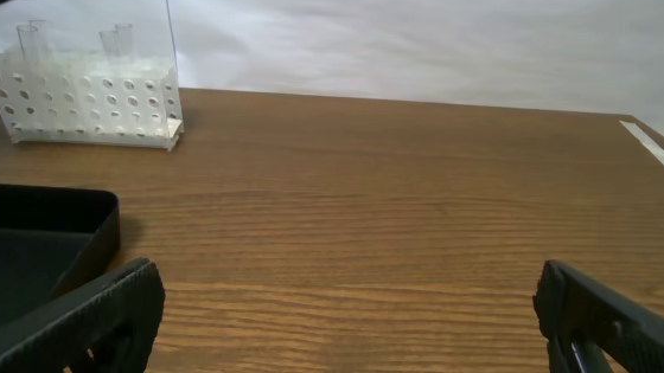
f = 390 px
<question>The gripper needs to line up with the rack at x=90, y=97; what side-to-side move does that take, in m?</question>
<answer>0.284 left</answer>
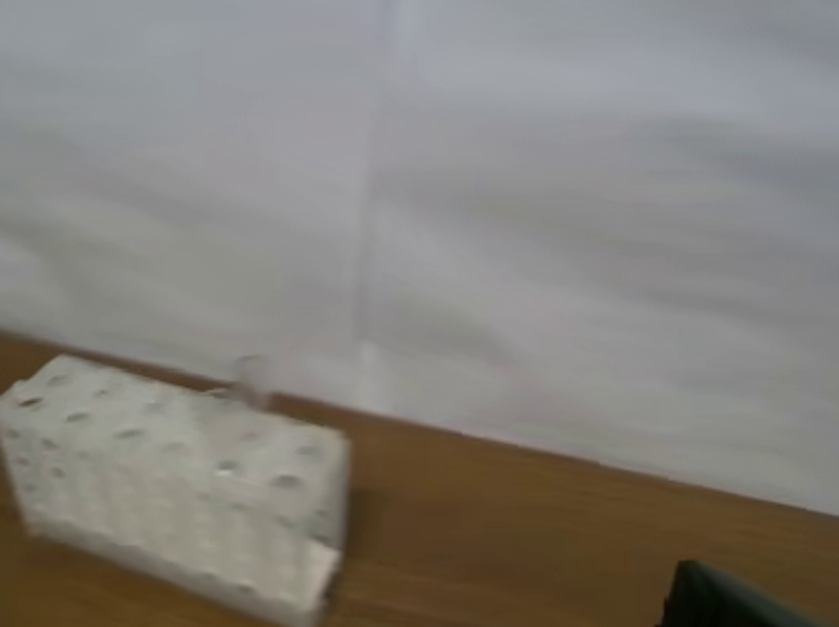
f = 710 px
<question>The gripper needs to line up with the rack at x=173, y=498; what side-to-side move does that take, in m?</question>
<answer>0.076 left</answer>
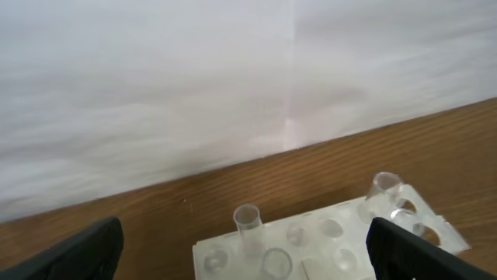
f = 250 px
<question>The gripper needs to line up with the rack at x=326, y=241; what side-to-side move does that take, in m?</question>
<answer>0.056 right</answer>
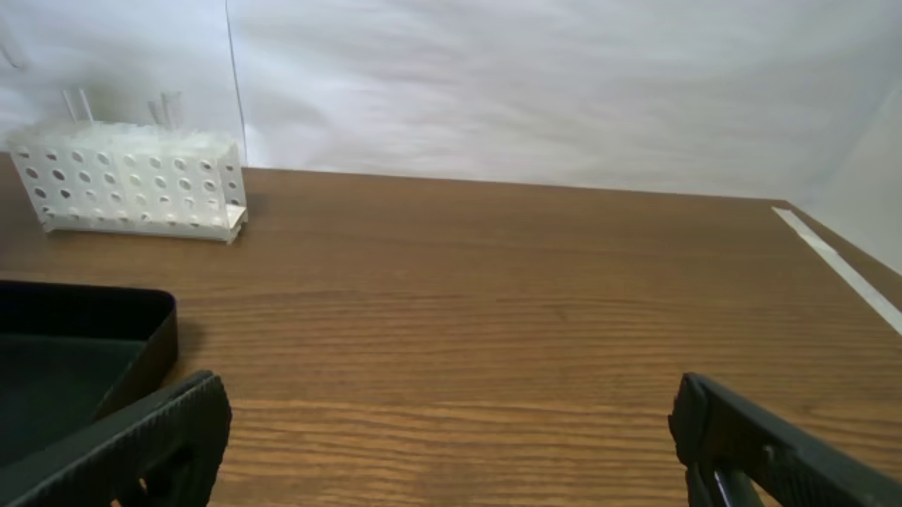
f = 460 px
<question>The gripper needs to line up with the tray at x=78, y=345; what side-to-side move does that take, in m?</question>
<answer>0.270 left</answer>
